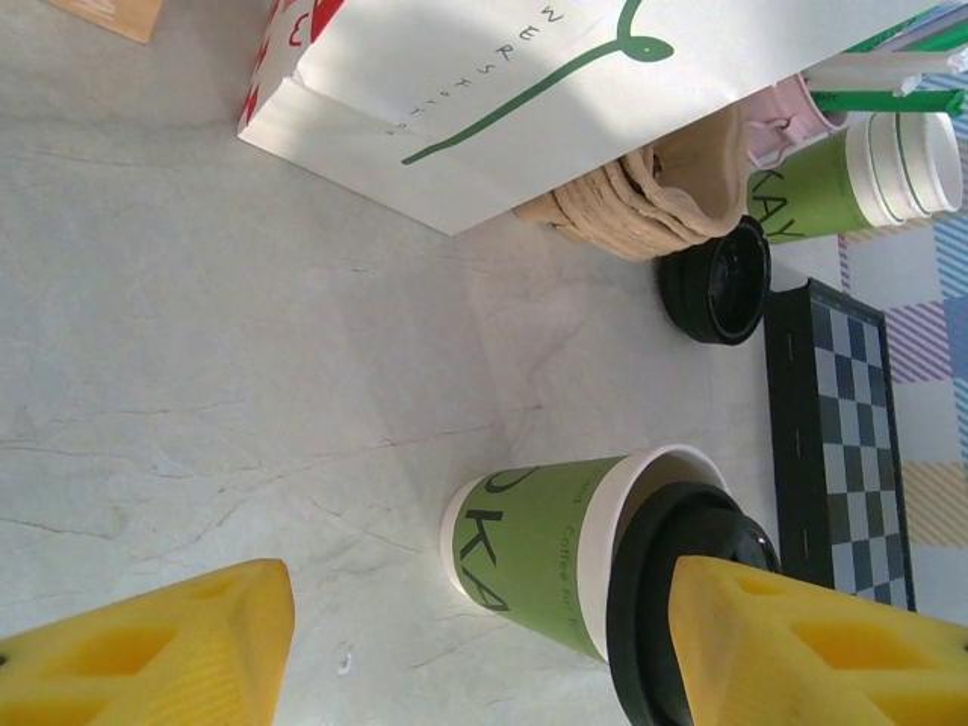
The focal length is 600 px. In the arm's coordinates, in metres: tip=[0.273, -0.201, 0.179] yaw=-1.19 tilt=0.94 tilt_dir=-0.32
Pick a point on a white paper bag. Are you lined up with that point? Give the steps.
White paper bag: pixel (448, 109)
Where the gripper would land if it went straight down: (181, 536)
Gap right in the picture ≈ 0.051 m
Gap up in the picture ≈ 0.148 m
Picture right, in the arm's axes = (cos(yaw), sin(yaw)) = (cos(-1.19), sin(-1.19)) = (0.372, -0.928)
Picture up, in the arm's axes = (-sin(yaw), cos(yaw)) = (0.928, 0.372)
Move = gap right · picture right + gap up · picture up = 0.051 · (0.372, -0.928) + 0.148 · (0.928, 0.372) = (0.156, 0.008) m
New position = tip + move = (0.273, -0.201) + (0.156, 0.008) = (0.429, -0.193) m
Distance to move = √(0.156² + 0.008²) = 0.156 m
Lined up (within 0.02 m)? 0.156 ≥ 0.02, so no
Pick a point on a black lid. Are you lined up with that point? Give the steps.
Black lid: pixel (687, 518)
Where the gripper would land if it went straight down: (181, 536)
Gap right in the picture ≈ 0.120 m
Gap up in the picture ≈ 0.007 m
Picture right, in the arm's axes = (cos(yaw), sin(yaw)) = (cos(-1.19), sin(-1.19)) = (0.372, -0.928)
Picture up, in the arm's axes = (-sin(yaw), cos(yaw)) = (0.928, 0.372)
Move = gap right · picture right + gap up · picture up = 0.120 · (0.372, -0.928) + 0.007 · (0.928, 0.372) = (0.051, -0.109) m
New position = tip + move = (0.273, -0.201) + (0.051, -0.109) = (0.324, -0.310) m
Distance to move = √(0.051² + (-0.109)²) = 0.120 m
Lined up (within 0.02 m)? 0.120 ≥ 0.02, so no
